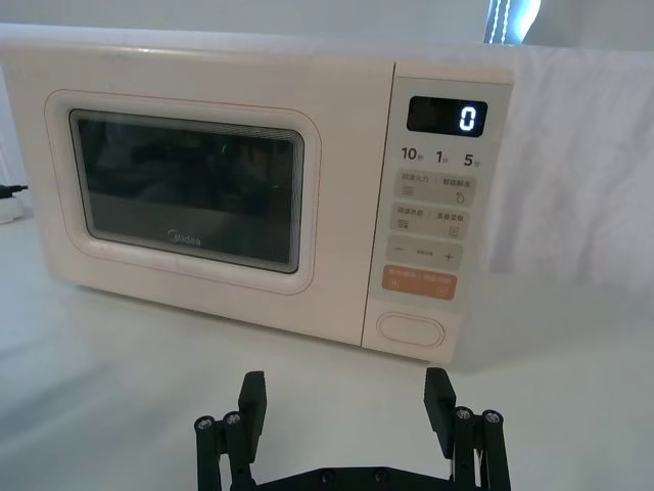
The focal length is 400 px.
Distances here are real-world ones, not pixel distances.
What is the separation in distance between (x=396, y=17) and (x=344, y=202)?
0.531 meters

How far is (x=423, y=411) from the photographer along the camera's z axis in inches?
12.59

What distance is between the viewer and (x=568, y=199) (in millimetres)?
591

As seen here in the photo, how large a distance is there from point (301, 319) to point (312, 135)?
167 mm

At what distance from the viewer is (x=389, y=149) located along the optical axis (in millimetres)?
299

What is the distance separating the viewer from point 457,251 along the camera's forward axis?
0.314 m

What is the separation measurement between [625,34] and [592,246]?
382 millimetres

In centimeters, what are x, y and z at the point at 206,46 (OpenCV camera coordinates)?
(-9.2, -15.6, 30.8)

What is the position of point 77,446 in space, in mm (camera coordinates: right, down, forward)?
(-167, 133, 268)

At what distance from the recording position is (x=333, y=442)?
286mm

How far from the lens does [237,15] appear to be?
0.726 metres

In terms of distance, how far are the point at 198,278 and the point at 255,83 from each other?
18.9 centimetres

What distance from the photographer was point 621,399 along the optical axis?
1.142 ft

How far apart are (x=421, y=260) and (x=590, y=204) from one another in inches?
16.37

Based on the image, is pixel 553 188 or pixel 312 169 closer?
pixel 312 169

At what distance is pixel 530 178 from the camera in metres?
0.592

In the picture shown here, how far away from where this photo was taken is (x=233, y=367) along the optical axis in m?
0.350

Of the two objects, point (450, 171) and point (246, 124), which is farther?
point (246, 124)

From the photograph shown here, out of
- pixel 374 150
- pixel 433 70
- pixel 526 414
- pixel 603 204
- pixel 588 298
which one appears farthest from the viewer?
pixel 603 204

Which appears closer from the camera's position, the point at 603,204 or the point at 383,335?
the point at 383,335

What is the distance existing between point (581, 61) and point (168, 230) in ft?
1.840

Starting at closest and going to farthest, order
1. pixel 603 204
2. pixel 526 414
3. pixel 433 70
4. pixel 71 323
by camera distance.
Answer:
pixel 433 70 → pixel 526 414 → pixel 71 323 → pixel 603 204

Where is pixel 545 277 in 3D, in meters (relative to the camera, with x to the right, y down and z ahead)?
(0.350, 0.047, 0.639)
